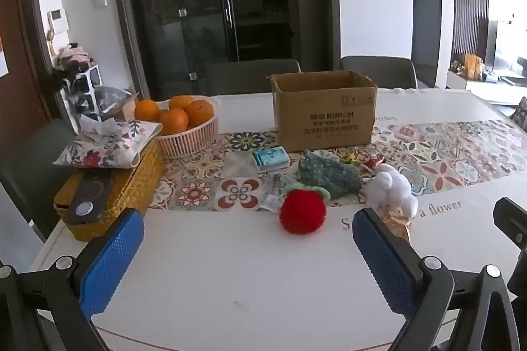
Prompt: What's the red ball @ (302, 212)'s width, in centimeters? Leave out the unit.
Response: 7.6

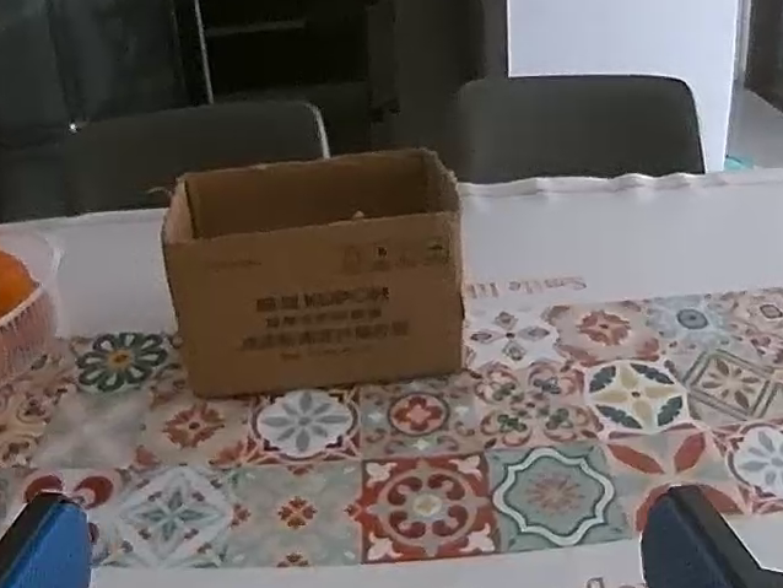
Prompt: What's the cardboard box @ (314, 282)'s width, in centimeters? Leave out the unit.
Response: 22.7

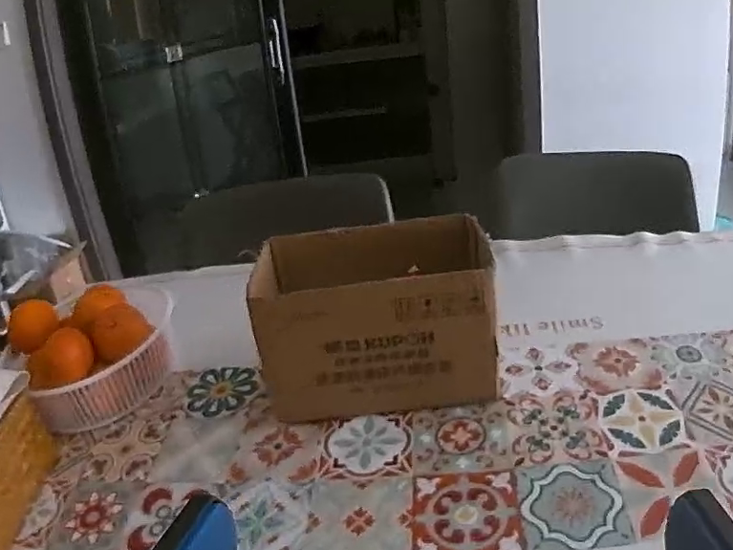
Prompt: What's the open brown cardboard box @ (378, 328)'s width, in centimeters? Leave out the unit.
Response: 22.6

